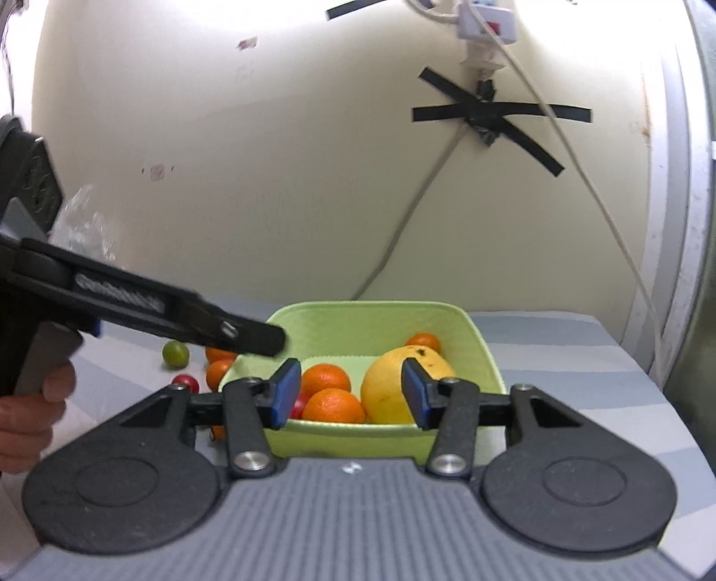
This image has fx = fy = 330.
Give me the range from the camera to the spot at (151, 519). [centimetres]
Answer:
I'd say 3.6 cm.
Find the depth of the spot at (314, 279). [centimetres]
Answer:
The depth is 49.1 cm.
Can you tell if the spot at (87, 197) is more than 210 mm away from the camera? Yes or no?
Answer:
yes
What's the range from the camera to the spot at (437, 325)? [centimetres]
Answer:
The spot at (437, 325) sits about 30.5 cm away.
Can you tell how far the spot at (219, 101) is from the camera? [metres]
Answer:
That's 0.428 m.
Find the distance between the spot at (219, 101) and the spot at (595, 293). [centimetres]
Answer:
That's roughly 64.7 cm.
